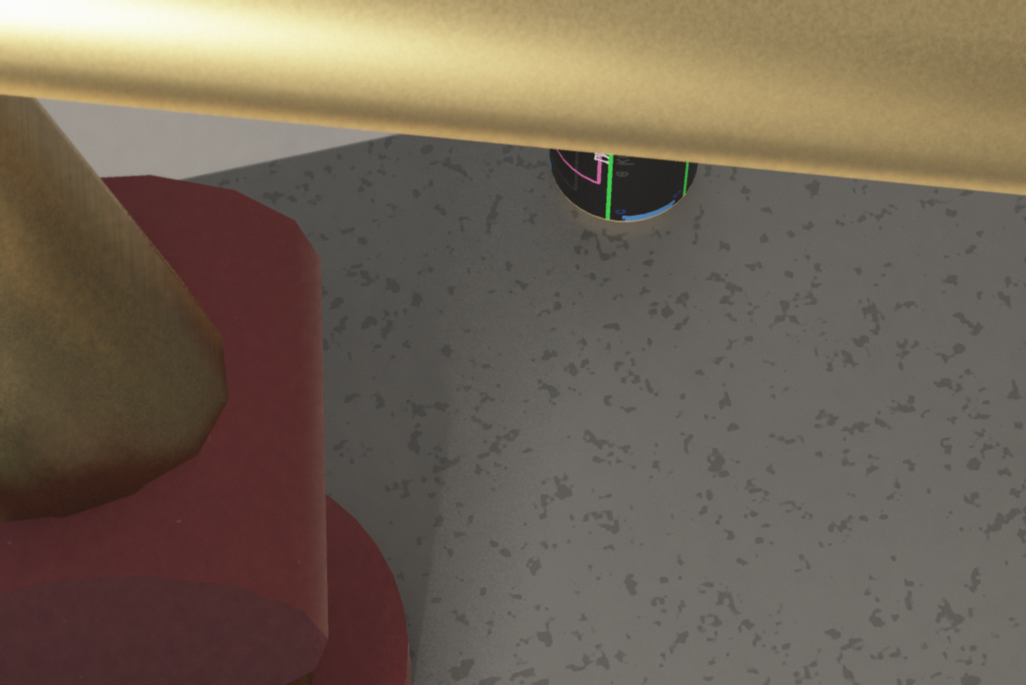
larger camera distance the spot at (171, 208) or the spot at (687, 169): the spot at (687, 169)
depth to the spot at (250, 122): 180 cm
camera-to-spot at (665, 503) distance: 88 cm
depth reading for the spot at (398, 639): 82 cm
depth at the spot at (623, 190): 90 cm
